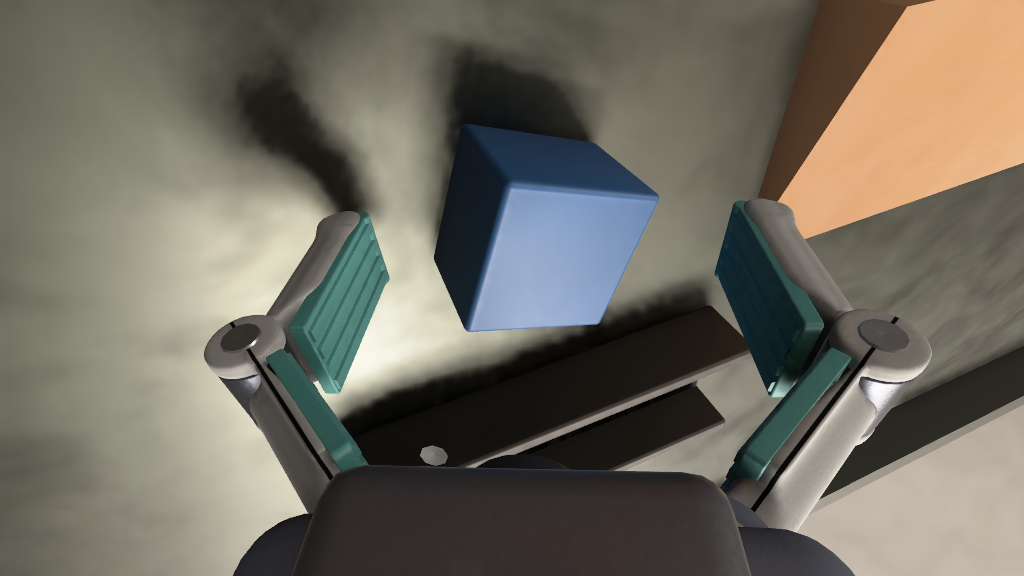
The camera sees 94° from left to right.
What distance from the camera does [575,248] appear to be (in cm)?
13.7

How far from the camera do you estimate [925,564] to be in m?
2.234

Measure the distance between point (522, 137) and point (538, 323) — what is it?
5.8 centimetres

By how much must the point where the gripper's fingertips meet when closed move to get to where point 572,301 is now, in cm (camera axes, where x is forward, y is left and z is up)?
(1.5, -1.0, -1.8)

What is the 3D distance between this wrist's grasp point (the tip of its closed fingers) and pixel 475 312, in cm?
2.9

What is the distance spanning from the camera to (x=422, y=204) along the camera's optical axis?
0.509 feet

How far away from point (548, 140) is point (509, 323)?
5.9cm

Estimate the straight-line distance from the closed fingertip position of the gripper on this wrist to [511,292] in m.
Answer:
0.018

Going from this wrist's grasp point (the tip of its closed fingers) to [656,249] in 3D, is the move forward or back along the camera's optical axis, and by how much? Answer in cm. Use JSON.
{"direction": "forward", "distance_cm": 7.7}

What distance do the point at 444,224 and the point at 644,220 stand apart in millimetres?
63

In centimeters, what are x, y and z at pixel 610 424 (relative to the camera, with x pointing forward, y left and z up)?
(27.8, -5.7, -8.0)

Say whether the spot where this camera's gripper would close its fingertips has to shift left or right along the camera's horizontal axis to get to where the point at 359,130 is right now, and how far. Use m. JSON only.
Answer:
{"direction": "left", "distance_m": 0.052}

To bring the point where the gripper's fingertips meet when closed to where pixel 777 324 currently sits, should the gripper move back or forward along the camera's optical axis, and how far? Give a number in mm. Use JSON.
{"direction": "back", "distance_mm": 35}

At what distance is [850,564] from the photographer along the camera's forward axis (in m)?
2.257

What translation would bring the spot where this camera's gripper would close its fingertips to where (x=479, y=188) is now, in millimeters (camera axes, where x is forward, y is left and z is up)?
(-5, 18, 14)

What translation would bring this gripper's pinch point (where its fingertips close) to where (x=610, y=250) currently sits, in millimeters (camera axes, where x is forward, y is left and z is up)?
(7, -20, -2)

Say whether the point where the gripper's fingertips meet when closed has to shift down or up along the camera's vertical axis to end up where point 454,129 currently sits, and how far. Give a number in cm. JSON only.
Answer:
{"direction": "up", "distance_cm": 3.4}

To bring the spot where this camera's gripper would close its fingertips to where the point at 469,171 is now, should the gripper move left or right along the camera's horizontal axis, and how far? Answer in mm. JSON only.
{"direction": "left", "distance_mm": 22}

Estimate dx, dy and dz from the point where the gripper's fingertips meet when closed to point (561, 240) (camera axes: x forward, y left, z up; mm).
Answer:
(-3, -4, 0)

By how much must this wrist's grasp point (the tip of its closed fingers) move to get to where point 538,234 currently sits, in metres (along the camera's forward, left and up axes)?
(-0.007, 0.002, 0.001)
